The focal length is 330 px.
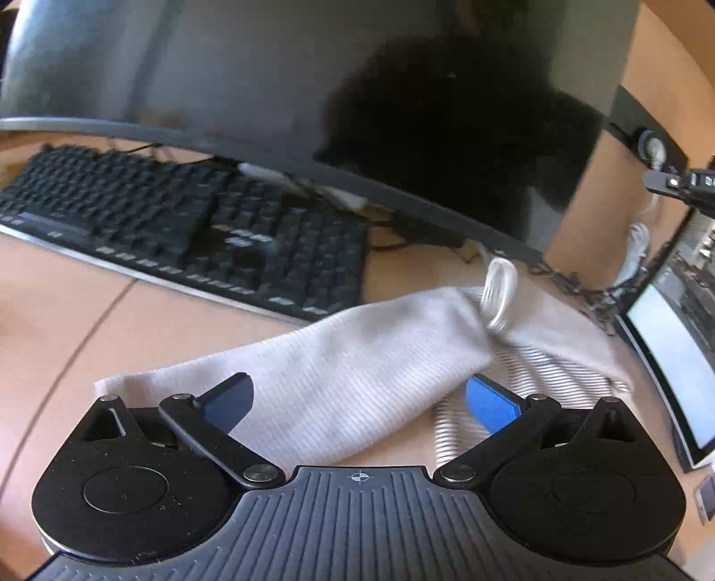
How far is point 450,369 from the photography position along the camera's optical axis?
9.22 inches

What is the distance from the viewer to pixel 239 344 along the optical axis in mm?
236

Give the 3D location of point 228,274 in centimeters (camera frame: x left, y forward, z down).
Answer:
(10.0, 25.1, -1.3)

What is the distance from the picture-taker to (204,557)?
1.37 inches

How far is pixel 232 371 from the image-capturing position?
0.659ft

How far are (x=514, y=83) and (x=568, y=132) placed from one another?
0.239 ft

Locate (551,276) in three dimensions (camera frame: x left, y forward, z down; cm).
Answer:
(-34.9, 52.7, -2.6)

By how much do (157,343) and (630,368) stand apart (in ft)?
2.151

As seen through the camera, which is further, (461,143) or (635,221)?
(635,221)

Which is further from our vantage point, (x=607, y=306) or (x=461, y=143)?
(x=607, y=306)

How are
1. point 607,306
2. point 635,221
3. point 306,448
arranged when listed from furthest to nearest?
point 607,306
point 635,221
point 306,448

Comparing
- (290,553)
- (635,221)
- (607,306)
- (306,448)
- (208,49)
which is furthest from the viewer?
(607,306)

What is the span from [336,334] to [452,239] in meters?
0.298

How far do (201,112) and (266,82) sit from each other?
0.217 ft

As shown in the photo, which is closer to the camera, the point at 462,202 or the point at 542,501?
the point at 542,501

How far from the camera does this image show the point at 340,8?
0.203m

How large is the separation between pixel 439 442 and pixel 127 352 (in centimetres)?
23.3

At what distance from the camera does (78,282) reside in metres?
0.212

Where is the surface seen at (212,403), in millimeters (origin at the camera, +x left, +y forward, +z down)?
(46, 97, 36)

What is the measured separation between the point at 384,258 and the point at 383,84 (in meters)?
0.207

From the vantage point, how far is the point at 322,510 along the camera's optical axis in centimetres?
5.0

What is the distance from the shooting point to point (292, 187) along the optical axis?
1.236 feet

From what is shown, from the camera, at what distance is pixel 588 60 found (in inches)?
8.05
